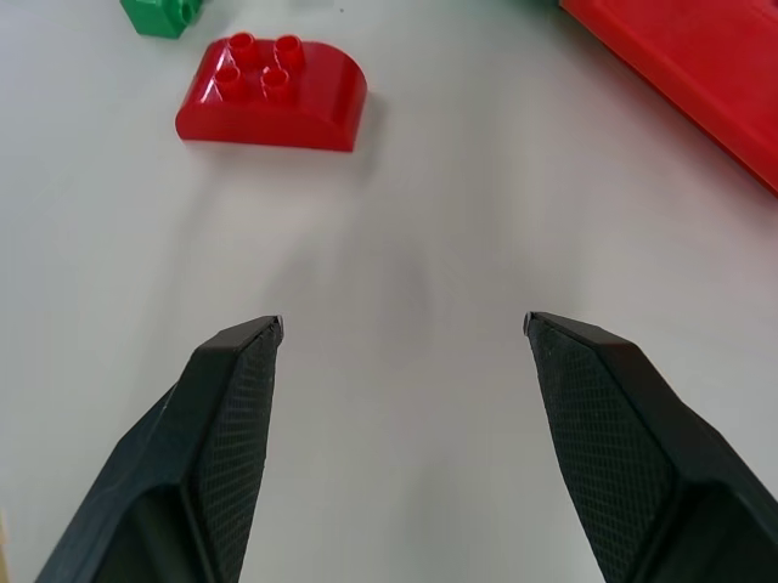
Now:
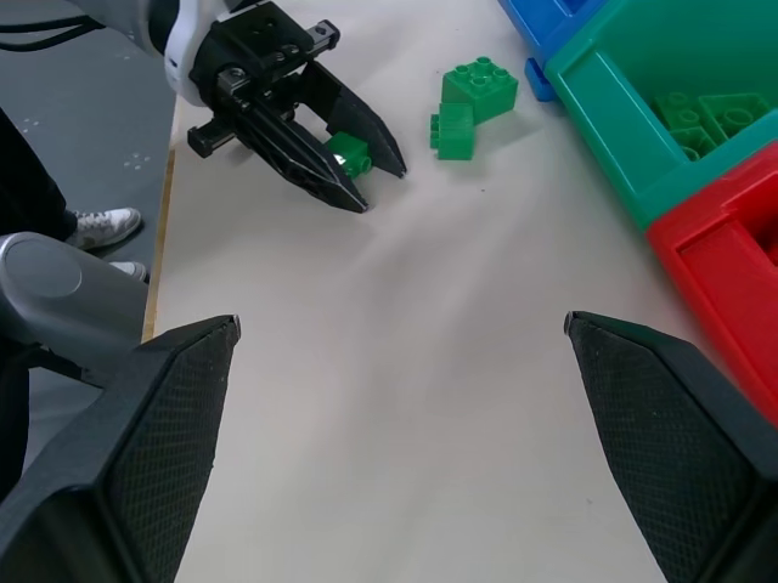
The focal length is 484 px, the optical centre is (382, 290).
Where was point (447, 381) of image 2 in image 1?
[369, 242]
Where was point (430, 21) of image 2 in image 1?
out of view
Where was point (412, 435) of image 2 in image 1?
[348, 314]
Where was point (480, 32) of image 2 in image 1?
out of view
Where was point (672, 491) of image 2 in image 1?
on the gripper
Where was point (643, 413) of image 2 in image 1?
on the gripper
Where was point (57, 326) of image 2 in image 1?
out of view
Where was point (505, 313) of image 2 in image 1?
[410, 149]
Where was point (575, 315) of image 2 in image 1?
on the gripper
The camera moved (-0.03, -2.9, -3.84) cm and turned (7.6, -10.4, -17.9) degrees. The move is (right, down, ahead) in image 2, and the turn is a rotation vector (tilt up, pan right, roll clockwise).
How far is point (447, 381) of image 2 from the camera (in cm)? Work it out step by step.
Match in image 1: (369, 242)
Lens distortion: small
With the camera's turn undone = (369, 242) rotated by (-7.6, 10.4, 17.9) degrees = (462, 317)
Disparity in y = 317 - 381 = -64 px
Pixels from centre = 317 - 290 = 27 px
Depth = (focal length · move down - pixels from centre · move ahead) / disparity = (484 · (-2.9) - 27 · (-3.84)) / (-64) = (-1403.6 - (-103.68)) / (-64) = -1299.92 / (-64) = 20.3 cm
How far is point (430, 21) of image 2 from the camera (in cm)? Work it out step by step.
Match in image 1: out of view, so can't triangulate
Depth by eye ≈ 37.0 cm
